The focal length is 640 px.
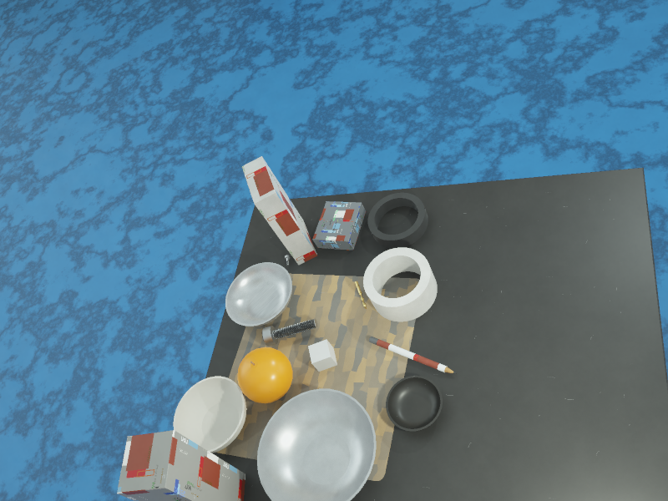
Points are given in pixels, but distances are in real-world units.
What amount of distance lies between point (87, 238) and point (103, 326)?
0.434 meters

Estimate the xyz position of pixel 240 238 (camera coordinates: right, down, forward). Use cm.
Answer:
(-31.0, -4.0, 210.9)

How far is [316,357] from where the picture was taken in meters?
0.965

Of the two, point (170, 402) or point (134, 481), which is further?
point (170, 402)

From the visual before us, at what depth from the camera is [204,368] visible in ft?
6.123

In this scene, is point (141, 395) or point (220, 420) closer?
point (220, 420)

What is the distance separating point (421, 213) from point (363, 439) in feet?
1.248

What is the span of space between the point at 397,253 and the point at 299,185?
1192 millimetres

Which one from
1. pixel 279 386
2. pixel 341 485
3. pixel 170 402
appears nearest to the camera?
pixel 341 485

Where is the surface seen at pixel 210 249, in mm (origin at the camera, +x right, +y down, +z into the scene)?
(-412, -4, 2129)

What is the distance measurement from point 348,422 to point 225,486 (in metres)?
0.190

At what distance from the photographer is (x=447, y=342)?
94.0 centimetres

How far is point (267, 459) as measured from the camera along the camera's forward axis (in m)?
0.898

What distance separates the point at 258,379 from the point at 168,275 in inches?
50.36

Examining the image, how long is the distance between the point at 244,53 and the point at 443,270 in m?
1.975

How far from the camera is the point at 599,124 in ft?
6.114

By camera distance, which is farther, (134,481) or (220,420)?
(220,420)

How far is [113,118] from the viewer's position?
2765 mm

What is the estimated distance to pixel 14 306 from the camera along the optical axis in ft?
7.568

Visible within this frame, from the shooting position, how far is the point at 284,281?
1091 millimetres

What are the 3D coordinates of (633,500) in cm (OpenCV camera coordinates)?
(35.0, 29.2, 74.8)

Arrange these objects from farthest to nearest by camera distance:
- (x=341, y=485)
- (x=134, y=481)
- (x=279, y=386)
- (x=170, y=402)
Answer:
(x=170, y=402), (x=279, y=386), (x=341, y=485), (x=134, y=481)

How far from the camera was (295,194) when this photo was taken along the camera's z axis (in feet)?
6.995
